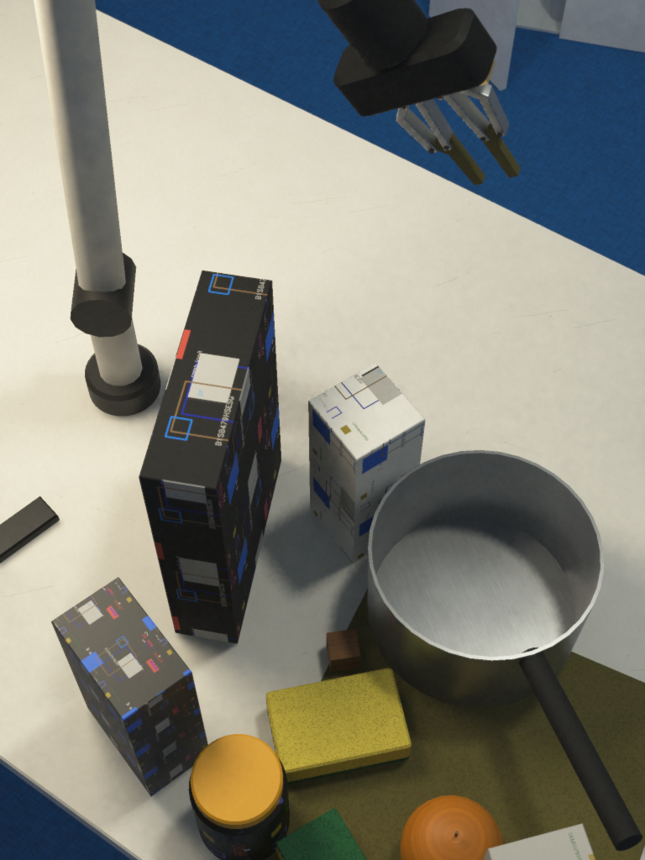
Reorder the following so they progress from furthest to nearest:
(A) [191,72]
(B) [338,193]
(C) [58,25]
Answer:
(A) [191,72] > (B) [338,193] > (C) [58,25]

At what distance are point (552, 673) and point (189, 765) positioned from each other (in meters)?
0.320

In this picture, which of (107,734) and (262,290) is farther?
(107,734)

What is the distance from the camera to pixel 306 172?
149.4 centimetres

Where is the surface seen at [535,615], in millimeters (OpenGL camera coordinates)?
(195, -170, -1187)

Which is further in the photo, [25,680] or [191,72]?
[191,72]

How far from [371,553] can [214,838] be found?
26.3 cm

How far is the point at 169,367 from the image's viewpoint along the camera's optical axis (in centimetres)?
134.5

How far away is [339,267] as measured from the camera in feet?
4.651

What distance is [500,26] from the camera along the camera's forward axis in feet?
7.976

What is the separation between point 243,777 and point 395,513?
0.292 metres

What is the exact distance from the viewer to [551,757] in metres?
1.119

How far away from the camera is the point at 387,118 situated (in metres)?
2.499

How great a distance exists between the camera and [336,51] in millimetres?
2602

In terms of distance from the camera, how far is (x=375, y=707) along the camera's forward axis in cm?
110.8

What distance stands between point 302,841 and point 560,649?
26.4 centimetres

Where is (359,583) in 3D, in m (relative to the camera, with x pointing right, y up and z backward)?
(0.034, -0.143, -1.211)
